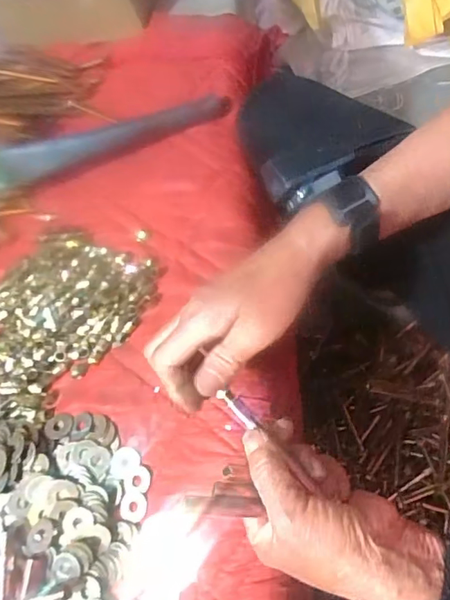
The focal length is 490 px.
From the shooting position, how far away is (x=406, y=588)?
263 millimetres

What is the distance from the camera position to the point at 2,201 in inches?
22.15

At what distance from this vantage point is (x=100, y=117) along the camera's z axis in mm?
589

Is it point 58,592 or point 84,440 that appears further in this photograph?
point 84,440

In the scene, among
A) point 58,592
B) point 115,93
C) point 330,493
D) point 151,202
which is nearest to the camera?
point 330,493

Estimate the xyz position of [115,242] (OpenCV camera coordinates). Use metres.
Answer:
(-0.100, -0.061, 0.511)

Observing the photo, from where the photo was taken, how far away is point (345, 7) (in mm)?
1018

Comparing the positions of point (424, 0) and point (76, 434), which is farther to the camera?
point (424, 0)

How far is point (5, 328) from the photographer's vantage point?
49.6cm

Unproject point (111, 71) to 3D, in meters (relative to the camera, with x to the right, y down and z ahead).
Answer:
(-0.127, -0.276, 0.597)

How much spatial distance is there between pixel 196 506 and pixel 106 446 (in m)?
0.091

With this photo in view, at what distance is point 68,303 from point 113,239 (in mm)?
80

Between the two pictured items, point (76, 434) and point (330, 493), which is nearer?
point (330, 493)

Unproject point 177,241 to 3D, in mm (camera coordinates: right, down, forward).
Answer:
(-40, -61, 490)

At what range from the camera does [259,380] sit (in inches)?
16.54

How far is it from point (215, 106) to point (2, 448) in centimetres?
37.2

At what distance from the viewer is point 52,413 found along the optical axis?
465 millimetres

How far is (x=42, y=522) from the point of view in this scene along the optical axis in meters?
0.418

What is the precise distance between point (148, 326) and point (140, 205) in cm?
13.3

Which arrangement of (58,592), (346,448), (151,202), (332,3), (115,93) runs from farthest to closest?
(332,3), (346,448), (115,93), (151,202), (58,592)

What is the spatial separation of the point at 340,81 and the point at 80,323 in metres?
0.903

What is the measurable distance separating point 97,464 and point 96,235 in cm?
21.9

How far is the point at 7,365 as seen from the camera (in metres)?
0.482
